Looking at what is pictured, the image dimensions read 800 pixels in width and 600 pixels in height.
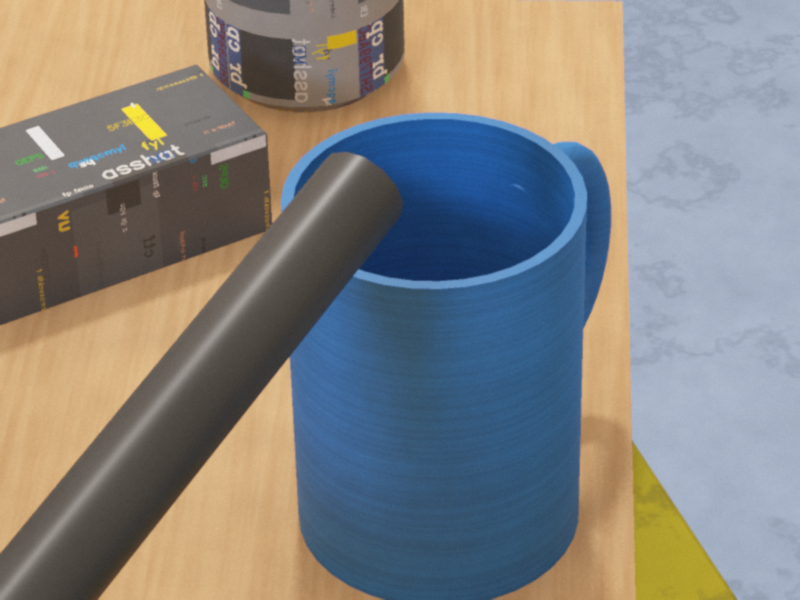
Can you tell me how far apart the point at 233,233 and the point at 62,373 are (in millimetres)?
78

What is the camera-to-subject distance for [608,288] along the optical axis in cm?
83.6

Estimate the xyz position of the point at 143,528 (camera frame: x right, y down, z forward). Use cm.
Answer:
(-5.4, 4.8, 58.3)

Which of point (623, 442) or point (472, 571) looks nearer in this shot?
point (472, 571)

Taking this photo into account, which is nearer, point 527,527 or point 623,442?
point 527,527

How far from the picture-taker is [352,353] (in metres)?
0.685

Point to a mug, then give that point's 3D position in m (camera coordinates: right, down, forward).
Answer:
(452, 366), at (0.013, 0.016, 0.680)

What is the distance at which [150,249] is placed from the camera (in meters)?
0.841

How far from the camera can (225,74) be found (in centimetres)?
91.5

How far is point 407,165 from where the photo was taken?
0.732 meters

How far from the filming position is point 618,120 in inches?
35.76

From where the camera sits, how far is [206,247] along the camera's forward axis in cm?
85.3

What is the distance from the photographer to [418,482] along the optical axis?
2.306ft

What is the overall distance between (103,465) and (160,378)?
0.084 ft

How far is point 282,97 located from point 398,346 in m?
0.244

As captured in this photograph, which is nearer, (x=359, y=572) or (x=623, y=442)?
(x=359, y=572)

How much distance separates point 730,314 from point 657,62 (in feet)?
1.137

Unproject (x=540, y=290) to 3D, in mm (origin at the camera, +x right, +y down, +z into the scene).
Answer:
(34, -2, 678)
